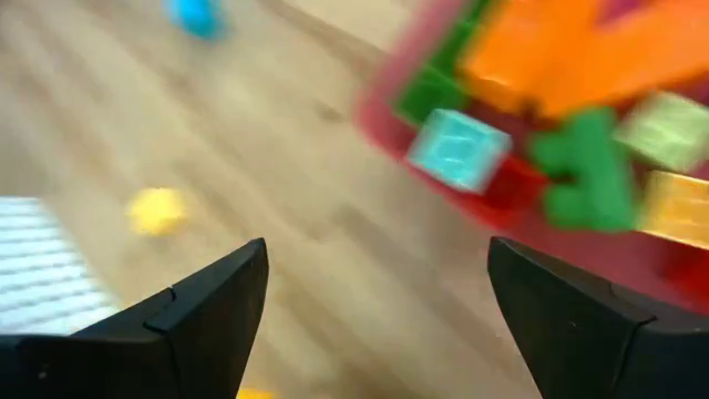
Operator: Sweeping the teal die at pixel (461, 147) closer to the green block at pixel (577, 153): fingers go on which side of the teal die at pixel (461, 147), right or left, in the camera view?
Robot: Left
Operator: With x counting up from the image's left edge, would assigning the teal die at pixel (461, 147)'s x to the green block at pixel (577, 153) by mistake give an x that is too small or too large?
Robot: Too small
